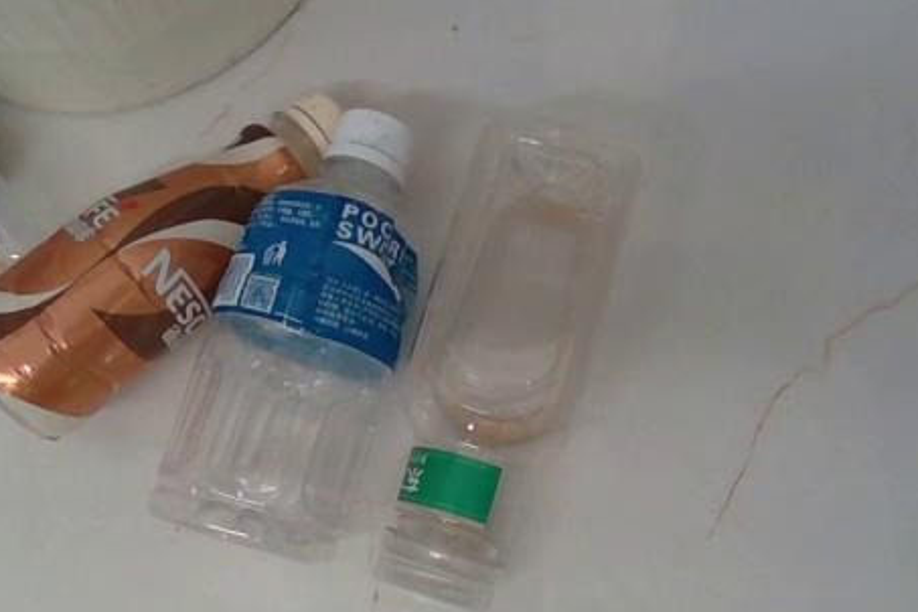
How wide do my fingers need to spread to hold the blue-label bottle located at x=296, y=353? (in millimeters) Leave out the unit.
66
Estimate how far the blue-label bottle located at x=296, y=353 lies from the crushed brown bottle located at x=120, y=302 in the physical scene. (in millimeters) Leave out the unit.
63
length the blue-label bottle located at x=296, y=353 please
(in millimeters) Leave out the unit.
166
